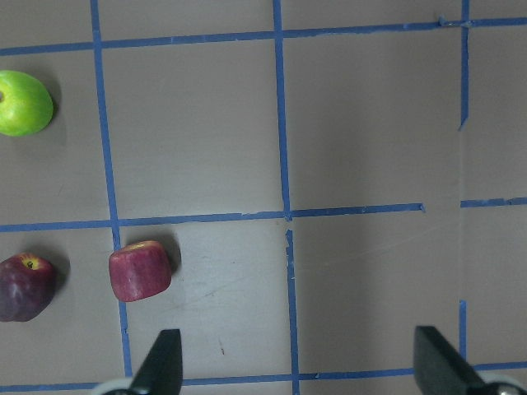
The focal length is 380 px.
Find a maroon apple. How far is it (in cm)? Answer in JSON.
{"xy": [26, 285], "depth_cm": 47.8}
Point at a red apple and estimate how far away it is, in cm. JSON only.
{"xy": [141, 270], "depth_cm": 46.9}
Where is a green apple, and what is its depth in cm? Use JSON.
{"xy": [25, 102], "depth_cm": 45.8}
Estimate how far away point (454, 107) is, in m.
0.51
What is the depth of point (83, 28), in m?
0.50
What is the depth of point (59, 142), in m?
0.52
